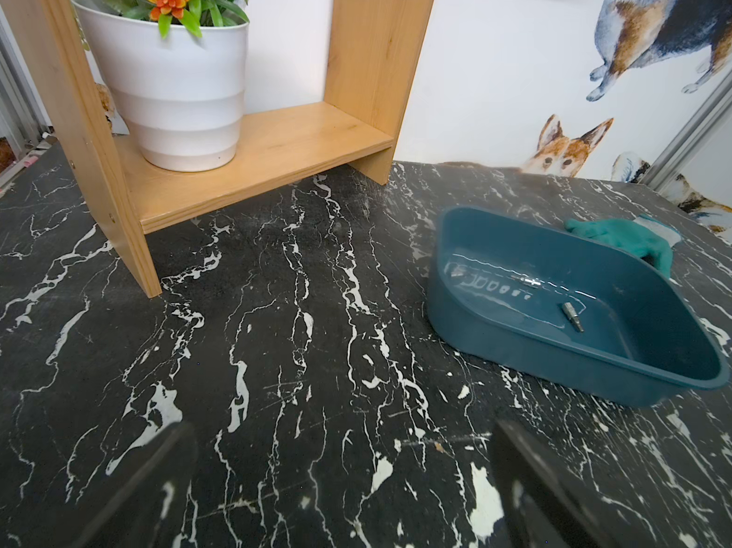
is the teal storage box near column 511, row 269 on the gripper's right side
Yes

How far forward, along the gripper's axis, is the teal storage box from the tips of the jaws? Give it in metres.
0.277m or so.

